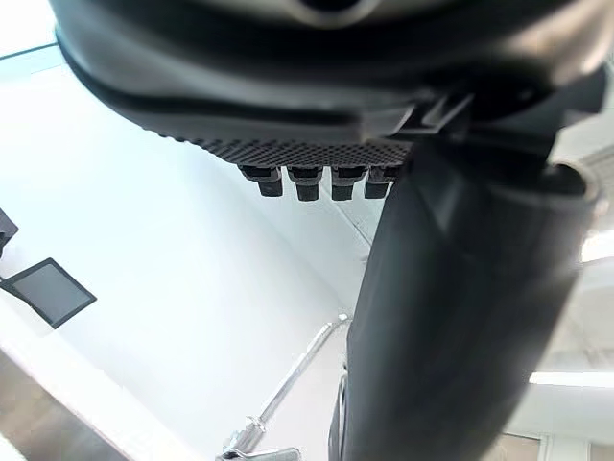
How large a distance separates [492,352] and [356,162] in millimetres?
53

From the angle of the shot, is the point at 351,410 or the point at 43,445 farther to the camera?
the point at 43,445

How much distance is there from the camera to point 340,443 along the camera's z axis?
0.340 feet

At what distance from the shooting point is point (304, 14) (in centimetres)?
3.6

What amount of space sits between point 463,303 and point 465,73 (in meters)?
0.035

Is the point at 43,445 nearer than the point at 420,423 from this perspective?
No

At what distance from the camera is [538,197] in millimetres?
43

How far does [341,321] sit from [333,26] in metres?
0.579

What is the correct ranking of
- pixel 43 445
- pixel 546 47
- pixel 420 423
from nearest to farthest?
pixel 546 47 → pixel 420 423 → pixel 43 445

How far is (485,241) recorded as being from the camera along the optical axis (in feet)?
0.149

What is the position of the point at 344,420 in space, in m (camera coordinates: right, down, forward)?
(0.007, 0.050, 0.083)

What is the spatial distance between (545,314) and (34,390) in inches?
21.37

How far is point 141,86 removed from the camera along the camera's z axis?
0.154 feet

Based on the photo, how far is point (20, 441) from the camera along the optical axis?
331 mm

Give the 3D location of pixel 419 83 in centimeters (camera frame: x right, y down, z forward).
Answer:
(1.5, -2.4, 4.3)

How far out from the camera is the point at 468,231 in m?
0.046

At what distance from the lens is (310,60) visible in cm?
4.1

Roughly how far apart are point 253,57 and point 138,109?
25mm

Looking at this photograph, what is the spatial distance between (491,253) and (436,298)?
0.45 inches

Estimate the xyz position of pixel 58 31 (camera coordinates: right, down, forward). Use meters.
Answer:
(-0.040, -0.032, 0.043)

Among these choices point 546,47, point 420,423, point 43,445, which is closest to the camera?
point 546,47

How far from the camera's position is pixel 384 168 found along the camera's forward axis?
98 millimetres
